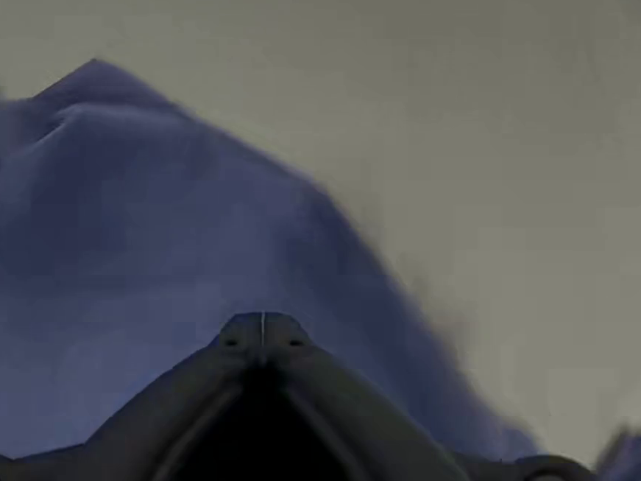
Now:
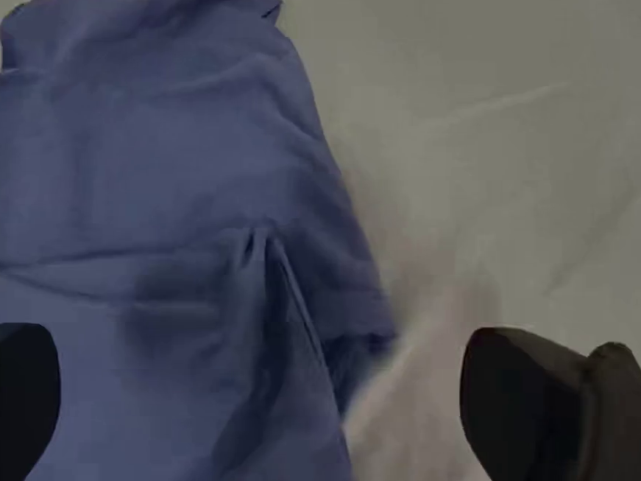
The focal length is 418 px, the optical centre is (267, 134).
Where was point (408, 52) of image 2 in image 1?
[628, 227]
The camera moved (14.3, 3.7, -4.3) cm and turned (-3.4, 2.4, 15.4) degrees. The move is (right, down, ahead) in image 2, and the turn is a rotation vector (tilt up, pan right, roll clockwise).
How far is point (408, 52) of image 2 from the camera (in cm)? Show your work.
In image 1: (628, 227)
Lens distortion: too large to triangulate
Depth by eye ≈ 25.7 cm
